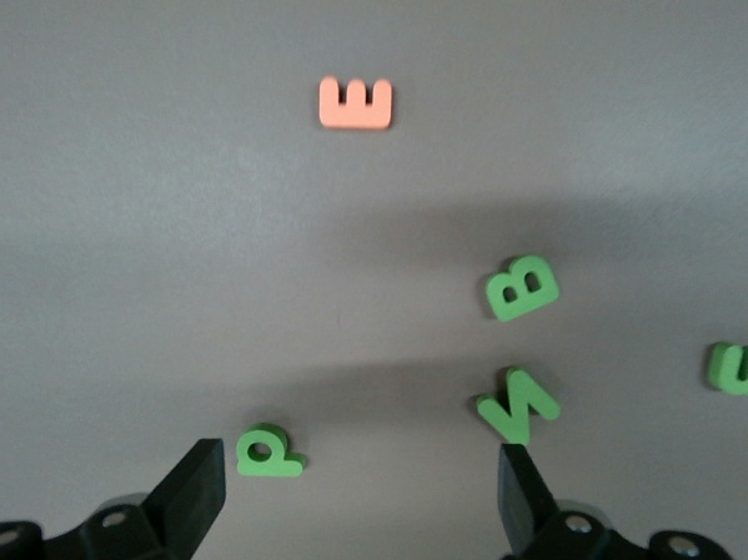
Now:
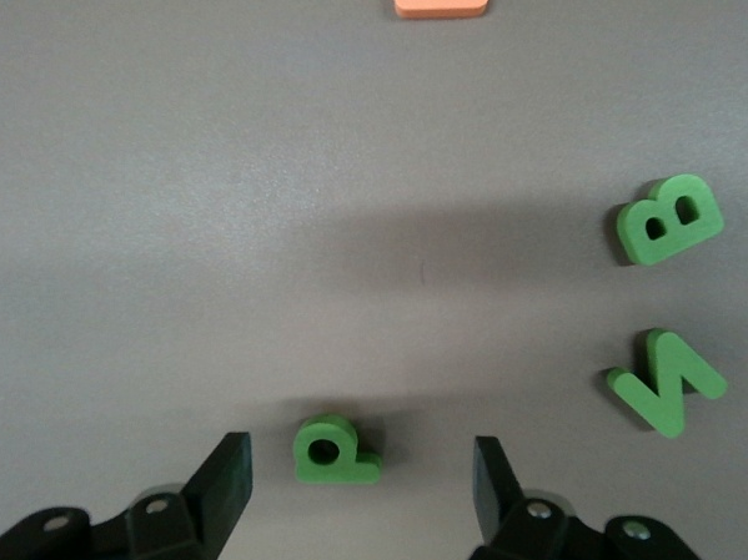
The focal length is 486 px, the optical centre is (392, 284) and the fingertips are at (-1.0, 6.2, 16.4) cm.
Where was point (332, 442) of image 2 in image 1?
[267, 445]
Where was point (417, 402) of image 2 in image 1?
[334, 415]
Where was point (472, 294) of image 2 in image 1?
[377, 336]
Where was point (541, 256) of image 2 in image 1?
[427, 310]
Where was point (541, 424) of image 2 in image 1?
[427, 434]
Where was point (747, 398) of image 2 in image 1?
[573, 420]
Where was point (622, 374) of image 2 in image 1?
[485, 400]
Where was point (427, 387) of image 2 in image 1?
[342, 404]
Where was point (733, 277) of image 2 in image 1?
[565, 332]
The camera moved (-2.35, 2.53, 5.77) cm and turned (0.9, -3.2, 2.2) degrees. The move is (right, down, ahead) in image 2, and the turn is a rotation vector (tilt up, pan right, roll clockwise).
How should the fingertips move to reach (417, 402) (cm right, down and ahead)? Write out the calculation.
In image 1: (334, 415)
Lens distortion: small
With the camera's turn undone = (334, 415) rotated by (-0.9, 3.2, -2.2) degrees = (366, 424)
Disparity in x = 366 - 417 = -51 px
Pixels from centre = 366 - 392 = -26 px
Depth = (focal length * move right - pixels from centre * move ahead) / disparity = (486 * (-2.35) - (-26) * 5.77) / (-51) = (-1142.1 - (-150.02)) / (-51) = -992.08 / (-51) = 19.5 cm
Right of the camera = (x - centre x) * depth / focal length = (417 - 392) * 19.5 / 486 = 1.0 cm
Down from the camera = (y - centre y) * depth / focal length = (402 - 284) * 19.5 / 486 = 4.7 cm
From the fingertips = (right, down, depth) - fingertips = (1.0, 4.7, 19.5) - (-1.0, 6.2, 16.4) = (2.0, -1.5, 3.1) cm
Would the fingertips close on that exact spot? no
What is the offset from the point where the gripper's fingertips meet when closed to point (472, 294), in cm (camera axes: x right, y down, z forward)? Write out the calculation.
In image 1: (377, 336)
Lens distortion: small
With the camera's turn undone = (377, 336) rotated by (-0.9, 3.2, -2.2) degrees = (406, 344)
Disparity in x = 406 - 472 = -66 px
Pixels from centre = 406 - 392 = 14 px
Depth = (focal length * move right - pixels from centre * move ahead) / disparity = (486 * (-2.35) - 14 * 5.77) / (-66) = (-1142.1 - 80.78) / (-66) = -1222.88 / (-66) = 18.5 cm
Right of the camera = (x - centre x) * depth / focal length = (472 - 392) * 18.5 / 486 = 3.0 cm
Down from the camera = (y - centre y) * depth / focal length = (294 - 284) * 18.5 / 486 = 0.4 cm
From the fingertips = (right, down, depth) - fingertips = (3.0, 0.4, 18.5) - (-1.0, 6.2, 16.4) = (4.0, -5.8, 2.1) cm
Would the fingertips close on that exact spot? no
